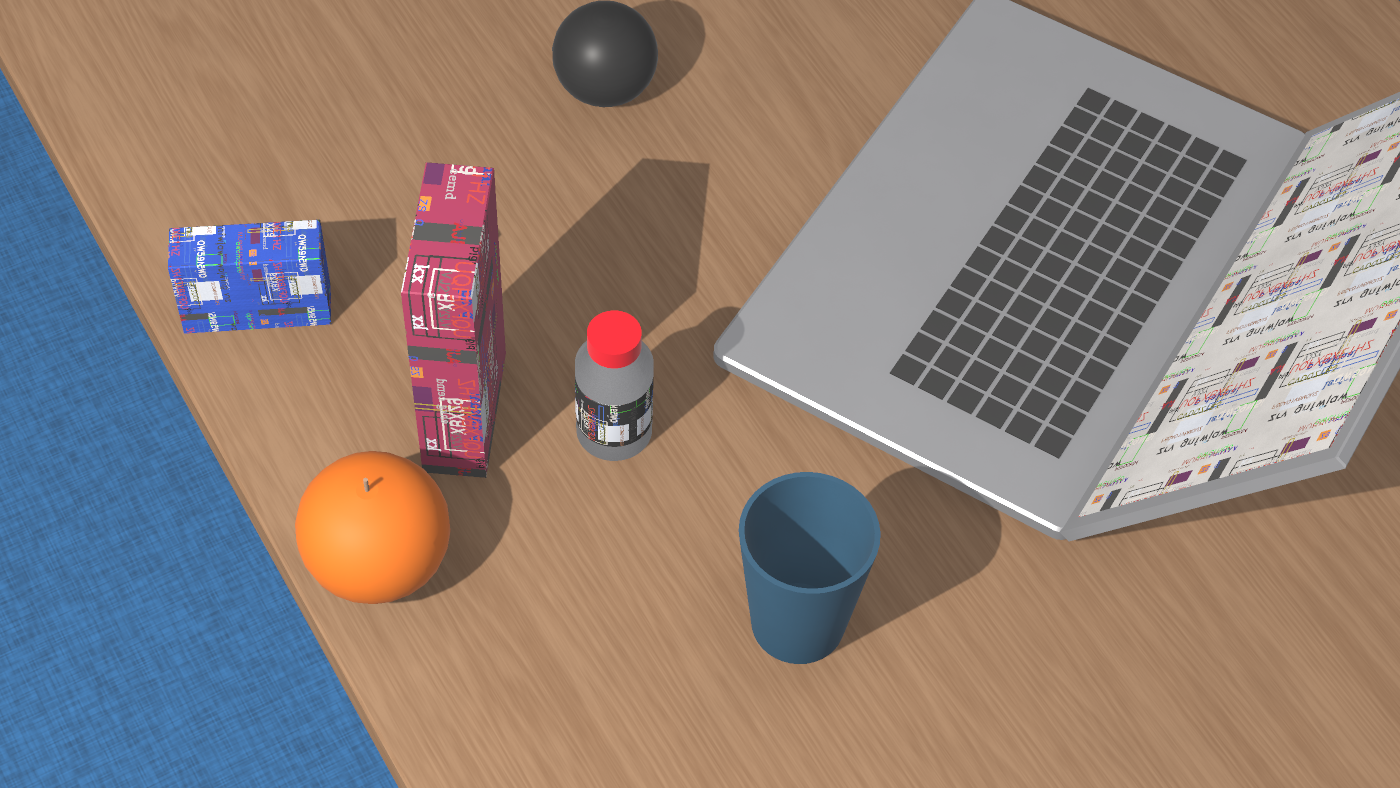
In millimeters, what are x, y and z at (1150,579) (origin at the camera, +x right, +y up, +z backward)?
(253, -104, -1367)

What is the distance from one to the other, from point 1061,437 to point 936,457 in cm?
7.4

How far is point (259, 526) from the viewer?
4.528ft

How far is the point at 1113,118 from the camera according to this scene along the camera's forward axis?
5.058 ft

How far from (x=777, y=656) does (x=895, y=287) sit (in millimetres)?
258

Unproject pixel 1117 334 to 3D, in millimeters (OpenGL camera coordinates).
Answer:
(248, 35, -1446)

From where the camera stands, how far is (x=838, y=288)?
146.1cm

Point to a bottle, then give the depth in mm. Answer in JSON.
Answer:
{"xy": [614, 388], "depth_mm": 1344}

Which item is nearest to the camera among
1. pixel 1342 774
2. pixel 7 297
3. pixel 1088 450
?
pixel 1342 774

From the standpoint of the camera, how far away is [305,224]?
55.50 inches

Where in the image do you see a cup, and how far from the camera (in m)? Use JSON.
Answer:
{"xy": [805, 552], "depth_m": 1.333}

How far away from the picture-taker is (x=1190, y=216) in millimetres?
1499

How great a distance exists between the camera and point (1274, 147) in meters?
1.53

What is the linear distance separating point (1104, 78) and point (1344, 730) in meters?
0.46

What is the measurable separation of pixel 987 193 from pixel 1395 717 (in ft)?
1.33

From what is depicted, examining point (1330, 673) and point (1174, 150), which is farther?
point (1174, 150)

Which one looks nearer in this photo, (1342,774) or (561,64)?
(1342,774)

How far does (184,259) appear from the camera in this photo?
54.84 inches

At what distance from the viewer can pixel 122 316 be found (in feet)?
8.35
